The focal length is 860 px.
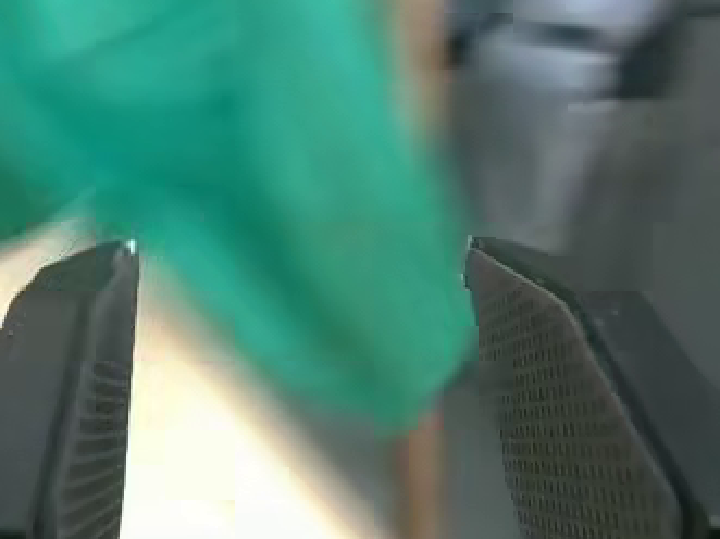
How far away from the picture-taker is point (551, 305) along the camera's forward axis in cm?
8.5

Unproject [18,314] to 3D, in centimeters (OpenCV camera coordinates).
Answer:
(-3.2, 0.4, 7.8)

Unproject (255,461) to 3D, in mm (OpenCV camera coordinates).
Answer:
(-35, 64, 291)

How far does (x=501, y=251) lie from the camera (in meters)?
0.104

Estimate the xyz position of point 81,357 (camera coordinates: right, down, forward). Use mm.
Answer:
(-24, 8, 73)

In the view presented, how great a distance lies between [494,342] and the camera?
0.100m

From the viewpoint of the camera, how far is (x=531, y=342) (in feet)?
0.291

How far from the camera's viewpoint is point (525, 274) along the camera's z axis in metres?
0.092

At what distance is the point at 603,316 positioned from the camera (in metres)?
0.082

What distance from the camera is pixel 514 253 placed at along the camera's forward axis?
103mm

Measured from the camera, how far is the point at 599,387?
75mm

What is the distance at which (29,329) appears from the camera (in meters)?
0.075
